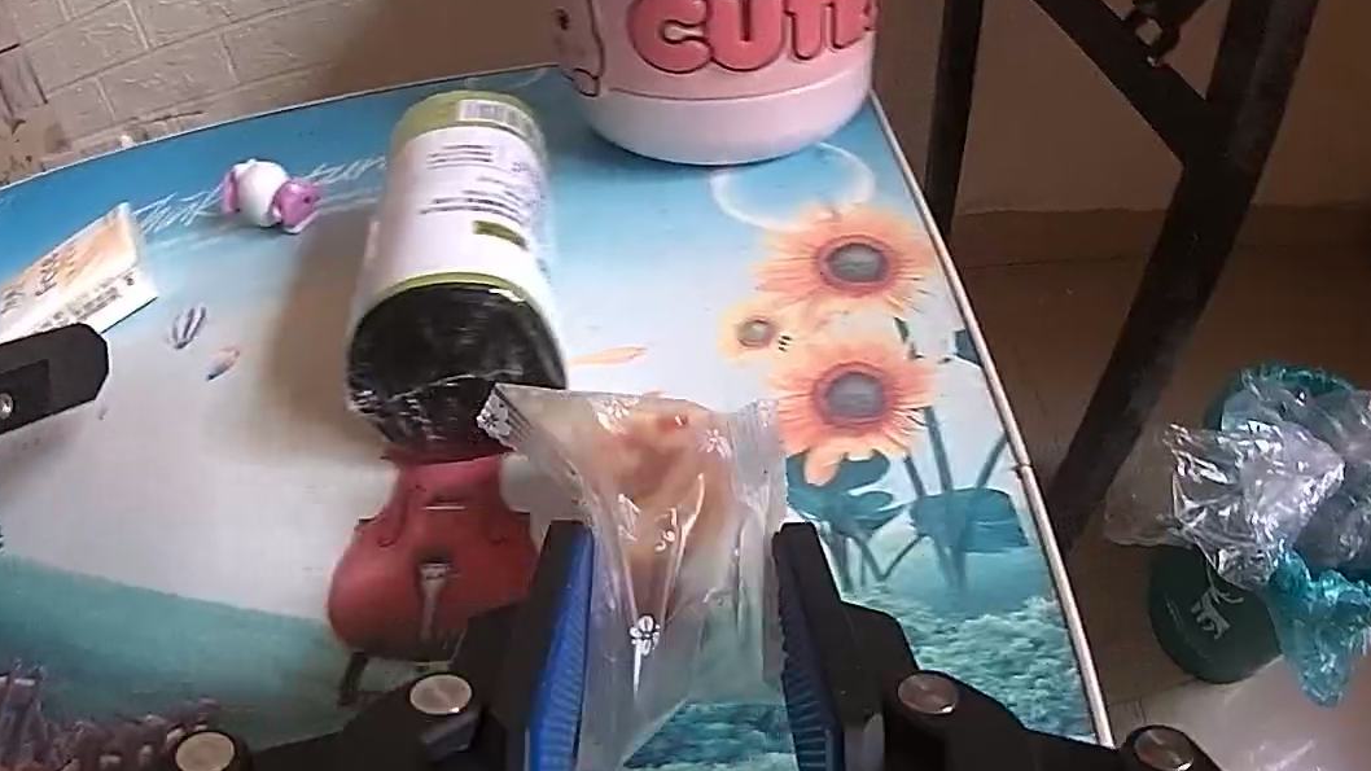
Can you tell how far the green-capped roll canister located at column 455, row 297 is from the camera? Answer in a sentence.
Seen from the camera, the green-capped roll canister located at column 455, row 297 lies at a depth of 14.0 centimeters.

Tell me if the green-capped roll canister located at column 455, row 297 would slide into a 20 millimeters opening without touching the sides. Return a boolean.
false

